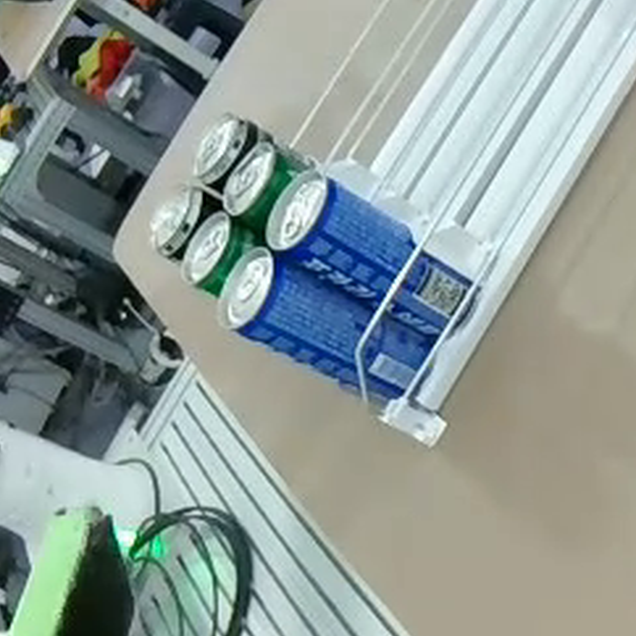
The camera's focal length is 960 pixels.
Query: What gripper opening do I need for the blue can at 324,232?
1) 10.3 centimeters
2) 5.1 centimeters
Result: 2
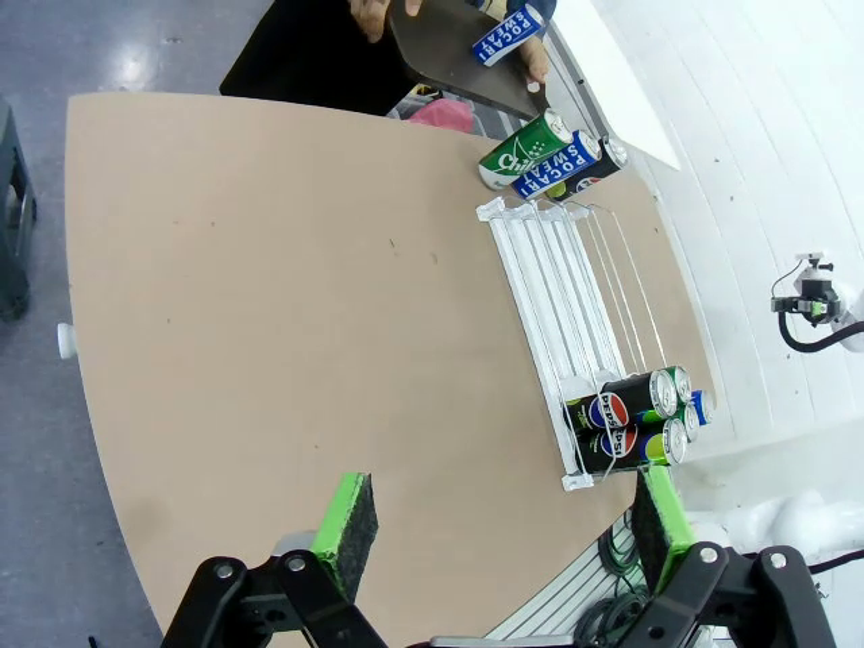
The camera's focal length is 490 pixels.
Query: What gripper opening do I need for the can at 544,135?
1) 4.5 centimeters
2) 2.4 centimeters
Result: 1
